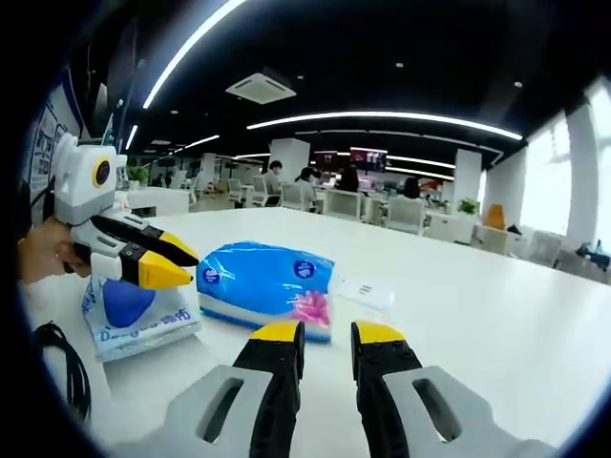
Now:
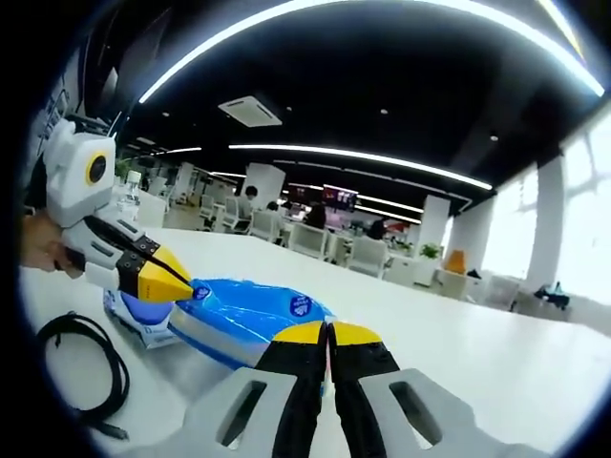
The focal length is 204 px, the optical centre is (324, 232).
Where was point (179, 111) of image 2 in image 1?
[186, 105]
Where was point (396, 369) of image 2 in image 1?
on the gripper
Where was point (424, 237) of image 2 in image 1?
[459, 193]
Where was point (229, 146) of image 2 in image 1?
[247, 127]
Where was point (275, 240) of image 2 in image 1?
[308, 210]
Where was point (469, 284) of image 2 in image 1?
[510, 241]
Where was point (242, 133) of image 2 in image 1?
[257, 111]
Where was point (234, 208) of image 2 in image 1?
[262, 186]
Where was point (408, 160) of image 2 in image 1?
[432, 114]
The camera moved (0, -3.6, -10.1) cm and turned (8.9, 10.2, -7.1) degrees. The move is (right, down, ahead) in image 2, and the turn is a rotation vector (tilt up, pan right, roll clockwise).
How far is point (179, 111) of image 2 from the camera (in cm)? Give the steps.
Same point in image 1: (186, 105)
Lens distortion: too large to triangulate
Estimated depth: about 305.6 cm
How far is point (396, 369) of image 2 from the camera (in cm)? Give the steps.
Same point in image 1: it moves with the camera, so can't triangulate
Estimated depth: about 5.7 cm
